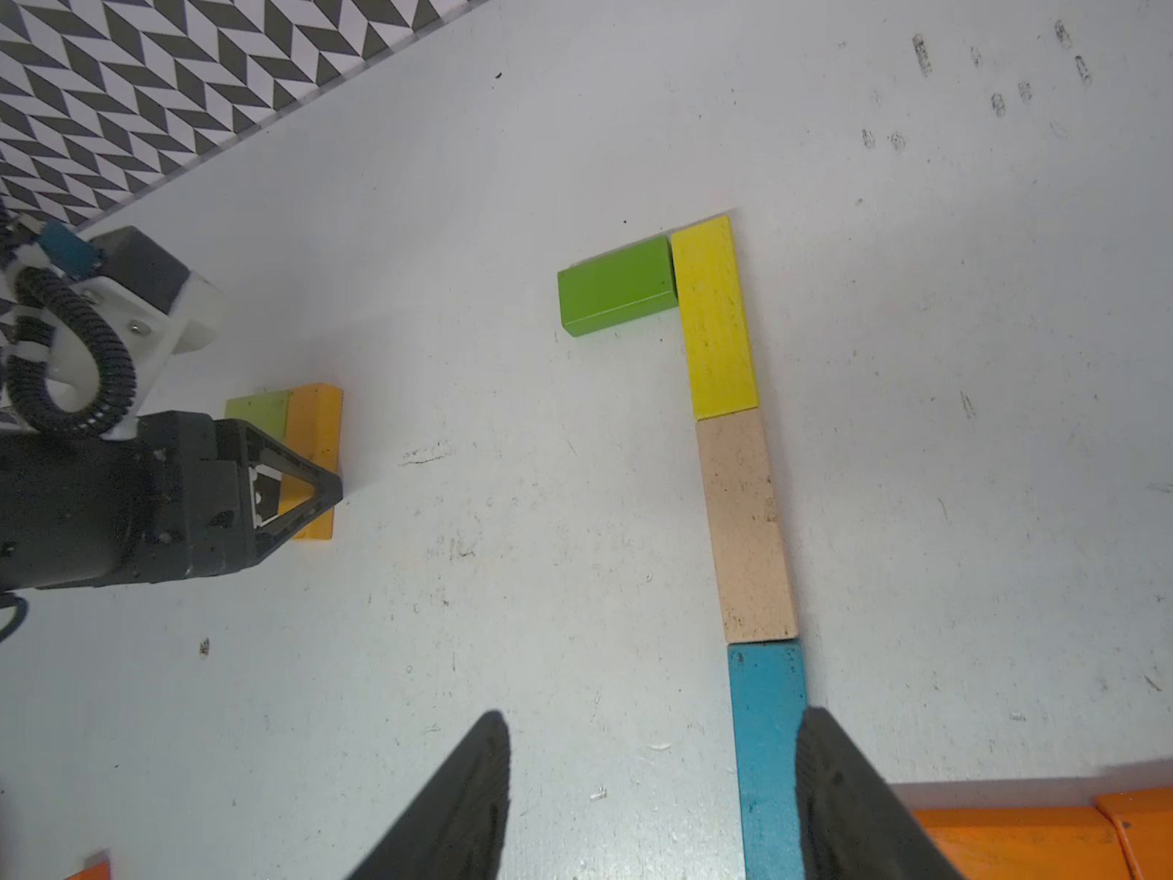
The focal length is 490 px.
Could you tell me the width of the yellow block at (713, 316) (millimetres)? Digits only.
28

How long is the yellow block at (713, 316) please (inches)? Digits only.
3.5

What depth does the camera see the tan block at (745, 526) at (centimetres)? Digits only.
20.1

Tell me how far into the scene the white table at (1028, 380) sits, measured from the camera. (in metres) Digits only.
0.187

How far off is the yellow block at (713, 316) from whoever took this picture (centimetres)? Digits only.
22.4

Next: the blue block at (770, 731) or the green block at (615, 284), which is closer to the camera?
blue block

